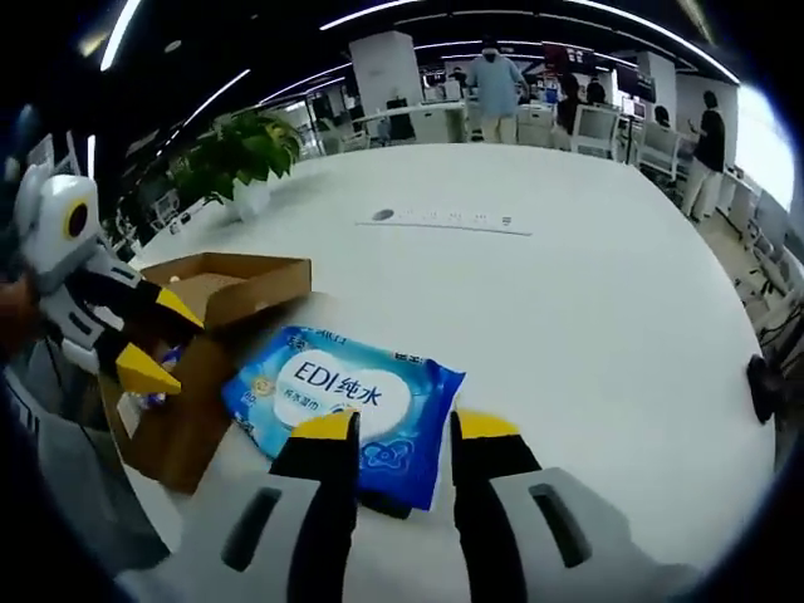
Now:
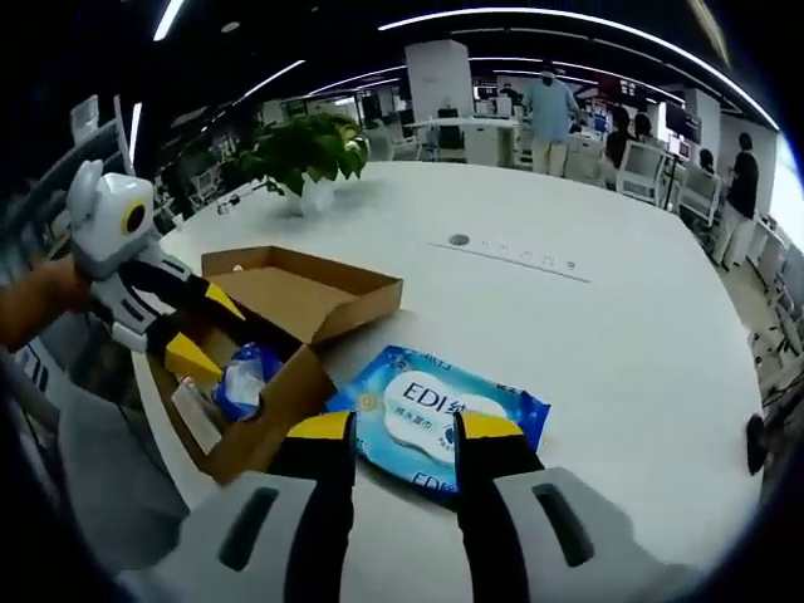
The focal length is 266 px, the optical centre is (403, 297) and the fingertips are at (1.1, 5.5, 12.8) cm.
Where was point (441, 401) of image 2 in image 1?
[332, 379]
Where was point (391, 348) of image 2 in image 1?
[289, 329]
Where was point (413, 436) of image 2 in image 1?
[299, 419]
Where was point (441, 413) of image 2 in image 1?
[330, 393]
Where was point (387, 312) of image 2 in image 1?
[297, 295]
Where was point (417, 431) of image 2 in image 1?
[303, 413]
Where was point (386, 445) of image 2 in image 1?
[273, 430]
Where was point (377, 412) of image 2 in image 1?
[271, 397]
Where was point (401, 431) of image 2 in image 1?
[287, 414]
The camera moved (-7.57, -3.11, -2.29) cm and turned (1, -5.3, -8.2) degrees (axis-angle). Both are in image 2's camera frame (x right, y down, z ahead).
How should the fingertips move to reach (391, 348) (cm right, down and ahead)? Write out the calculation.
In image 1: (289, 329)
Lens distortion: too large to triangulate
Depth: about 26.3 cm
Right of the camera: about -1.2 cm
Down from the camera: about 5.2 cm
Offset = (right, down, depth) - fingertips = (-1.2, 5.2, 26.3) - (1.1, 5.5, 12.8) = (-2.3, -0.3, 13.5) cm
Is that point where the fingertips would close? no
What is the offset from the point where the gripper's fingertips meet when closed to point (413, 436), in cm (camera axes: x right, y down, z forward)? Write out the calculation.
In image 1: (299, 419)
Lens distortion: too large to triangulate
Depth: about 18.6 cm
Right of the camera: about 0.8 cm
Down from the camera: about 10.9 cm
Offset = (right, down, depth) - fingertips = (0.8, 10.9, 18.6) - (1.1, 5.5, 12.8) = (-0.3, 5.4, 5.8) cm
Is that point where the fingertips would close? no
